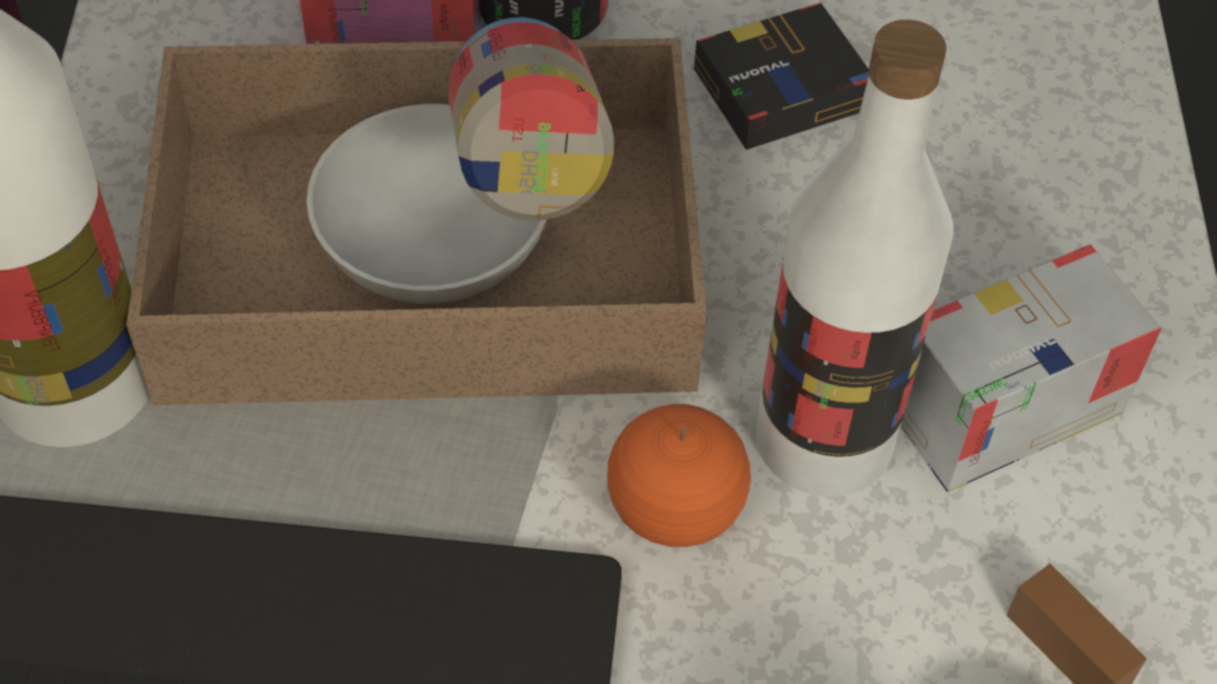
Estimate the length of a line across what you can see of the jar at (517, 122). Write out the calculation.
Actual size ≈ 7.7 cm
Opposite edges: (457, 145), (598, 92)
Size in the image = √((598 - 457)² + (145 - 92)²) = 151 px
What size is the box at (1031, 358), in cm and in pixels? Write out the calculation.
Actual size ≈ 13.8 cm
Opposite edges: (903, 417), (1144, 308)
Size in the image = √((1144 - 903)² + (417 - 308)²) = 265 px
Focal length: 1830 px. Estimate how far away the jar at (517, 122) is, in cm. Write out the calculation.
Depth = focal length × actual size / size in the image = 1830 × 7.7 / 151 = 93.3 cm
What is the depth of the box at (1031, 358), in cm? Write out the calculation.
Depth = focal length × actual size / size in the image = 1830 × 13.8 / 265 = 95.3 cm
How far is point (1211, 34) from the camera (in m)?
2.231
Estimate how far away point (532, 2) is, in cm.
113.2
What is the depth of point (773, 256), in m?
1.076
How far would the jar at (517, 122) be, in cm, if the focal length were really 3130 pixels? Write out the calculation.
Depth = focal length × actual size / size in the image = 3130 × 7.7 / 151 = 159.6 cm
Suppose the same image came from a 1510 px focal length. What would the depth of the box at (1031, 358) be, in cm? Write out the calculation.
Depth = focal length × actual size / size in the image = 1510 × 13.8 / 265 = 78.6 cm
